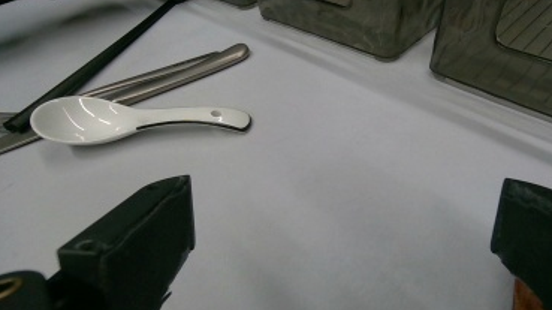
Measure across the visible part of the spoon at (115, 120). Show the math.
True size ≈ 13.3 cm
Edges: (30, 120), (250, 120)
Size in the image = 250 - 30 = 220 px
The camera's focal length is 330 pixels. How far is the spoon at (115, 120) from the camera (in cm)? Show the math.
Distance = focal length * true size / size in the image = 330 * 13.3 / 220 = 19.9 cm
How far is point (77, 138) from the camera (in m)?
0.196
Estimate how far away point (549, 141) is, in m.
0.167
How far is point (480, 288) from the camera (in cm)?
12.4
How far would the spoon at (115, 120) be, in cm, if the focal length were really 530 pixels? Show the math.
Distance = focal length * true size / size in the image = 530 * 13.3 / 220 = 32.0 cm
